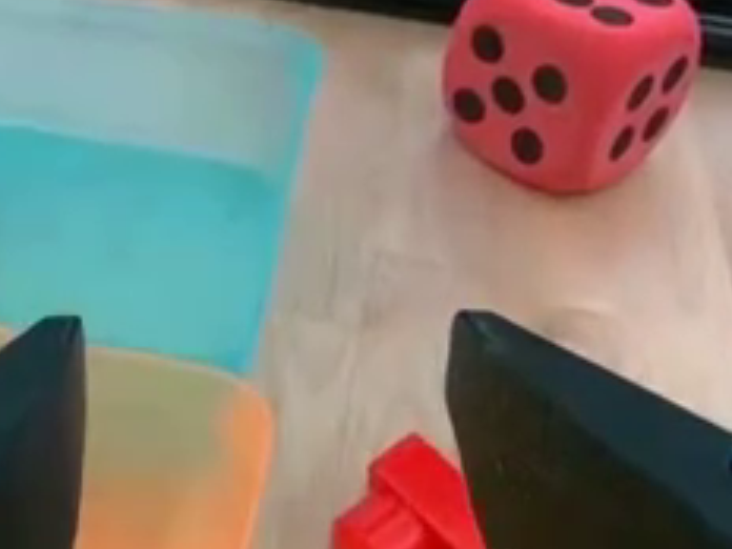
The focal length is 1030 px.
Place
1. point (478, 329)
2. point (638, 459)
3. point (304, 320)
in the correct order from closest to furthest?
point (638, 459), point (478, 329), point (304, 320)

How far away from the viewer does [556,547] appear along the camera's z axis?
8.9cm

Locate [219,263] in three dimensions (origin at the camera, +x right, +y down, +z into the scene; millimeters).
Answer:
(-58, -4, 399)

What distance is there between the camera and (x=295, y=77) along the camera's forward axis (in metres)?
0.414

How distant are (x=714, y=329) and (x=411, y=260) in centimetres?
11.4

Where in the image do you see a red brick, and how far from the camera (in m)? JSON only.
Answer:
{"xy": [427, 537], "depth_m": 0.297}

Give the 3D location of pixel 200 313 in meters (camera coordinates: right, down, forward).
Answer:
(-0.062, 0.015, 0.377)

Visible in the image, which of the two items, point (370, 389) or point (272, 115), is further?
point (272, 115)

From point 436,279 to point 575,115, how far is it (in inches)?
3.52

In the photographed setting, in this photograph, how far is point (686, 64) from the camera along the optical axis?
451mm

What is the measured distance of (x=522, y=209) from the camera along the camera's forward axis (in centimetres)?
45.5

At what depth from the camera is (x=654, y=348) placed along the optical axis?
406 mm

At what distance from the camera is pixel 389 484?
0.999ft

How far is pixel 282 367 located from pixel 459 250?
0.099 m

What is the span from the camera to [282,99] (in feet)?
1.399

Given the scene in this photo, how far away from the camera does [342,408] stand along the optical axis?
35.8 centimetres

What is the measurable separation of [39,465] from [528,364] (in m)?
0.043

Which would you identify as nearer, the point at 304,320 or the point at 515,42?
the point at 304,320
